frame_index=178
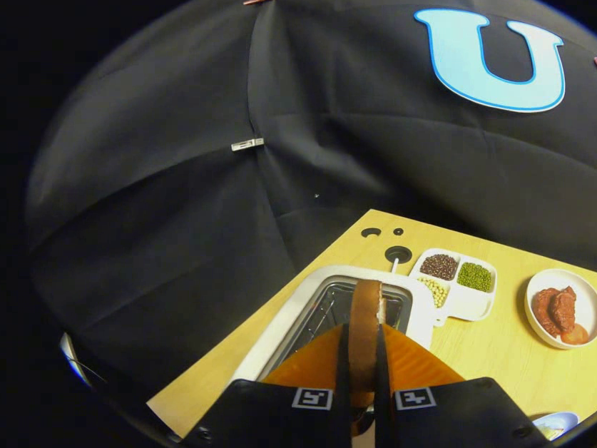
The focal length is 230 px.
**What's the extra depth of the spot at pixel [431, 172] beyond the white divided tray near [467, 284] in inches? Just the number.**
6.7

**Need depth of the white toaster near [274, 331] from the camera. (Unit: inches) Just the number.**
6.7

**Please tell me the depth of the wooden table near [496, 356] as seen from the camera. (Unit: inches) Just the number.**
7.2

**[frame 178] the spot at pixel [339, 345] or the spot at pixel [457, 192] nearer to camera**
spot at pixel [339, 345]

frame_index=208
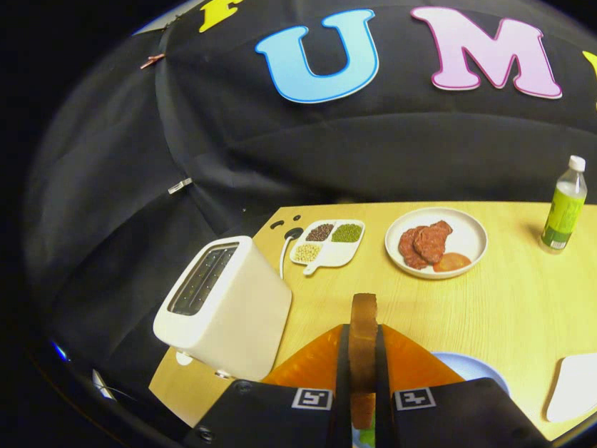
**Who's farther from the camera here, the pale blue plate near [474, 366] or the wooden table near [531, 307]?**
wooden table

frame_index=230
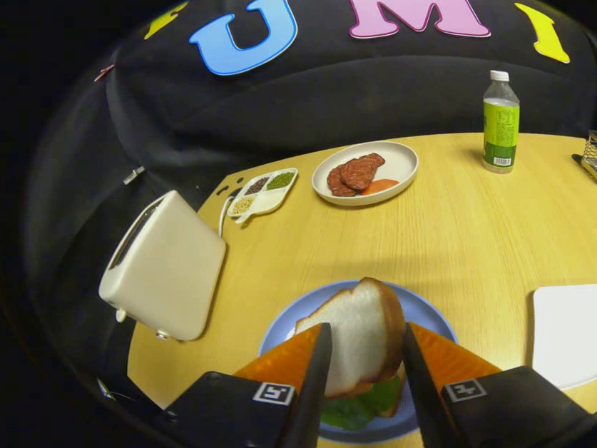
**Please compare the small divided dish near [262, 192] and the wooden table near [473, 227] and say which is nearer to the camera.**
wooden table

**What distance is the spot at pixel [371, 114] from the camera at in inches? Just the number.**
20.6

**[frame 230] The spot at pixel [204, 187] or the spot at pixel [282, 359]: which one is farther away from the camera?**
spot at pixel [204, 187]

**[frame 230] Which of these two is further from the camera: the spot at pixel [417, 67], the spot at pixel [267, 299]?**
spot at pixel [417, 67]

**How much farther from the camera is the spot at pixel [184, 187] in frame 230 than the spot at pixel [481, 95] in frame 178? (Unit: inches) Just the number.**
25.9

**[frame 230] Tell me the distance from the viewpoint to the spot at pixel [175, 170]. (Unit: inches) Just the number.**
34.6

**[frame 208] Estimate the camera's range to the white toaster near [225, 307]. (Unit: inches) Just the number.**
10.2

